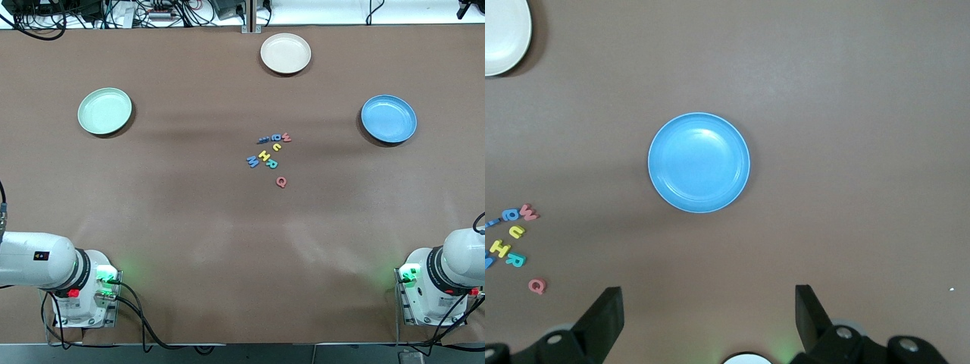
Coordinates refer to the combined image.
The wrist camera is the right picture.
Say whether the arm needs to shift left or right to align with the blue plate seen at x=699, y=163. Answer in JSON.
=> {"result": "left"}
